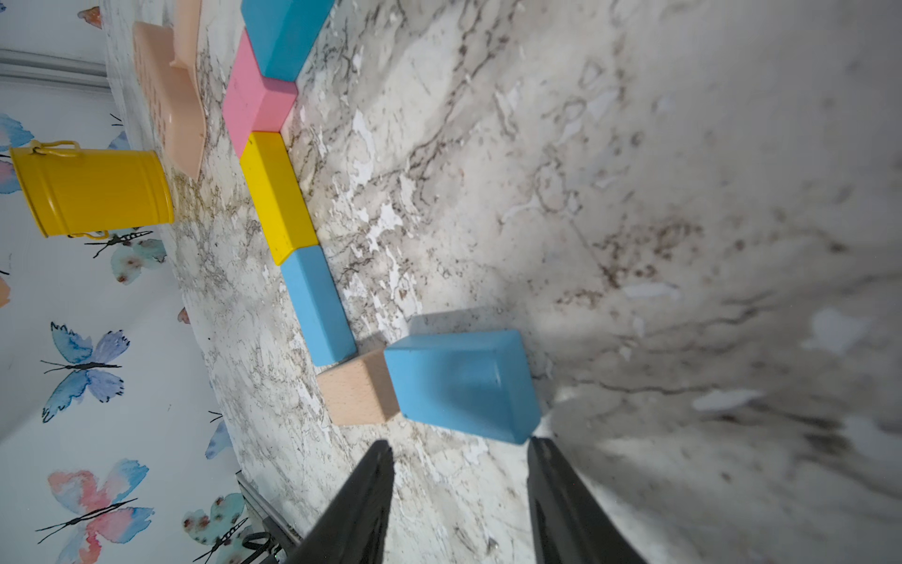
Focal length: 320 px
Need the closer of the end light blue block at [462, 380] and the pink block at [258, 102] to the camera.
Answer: The end light blue block.
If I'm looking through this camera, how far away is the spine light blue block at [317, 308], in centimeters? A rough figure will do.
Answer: 16 centimeters.
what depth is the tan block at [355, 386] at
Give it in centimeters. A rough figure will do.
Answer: 15 centimeters.
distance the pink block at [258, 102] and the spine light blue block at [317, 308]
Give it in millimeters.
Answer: 94 millimeters.
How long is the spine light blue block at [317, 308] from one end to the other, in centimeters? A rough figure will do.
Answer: 6 centimeters.
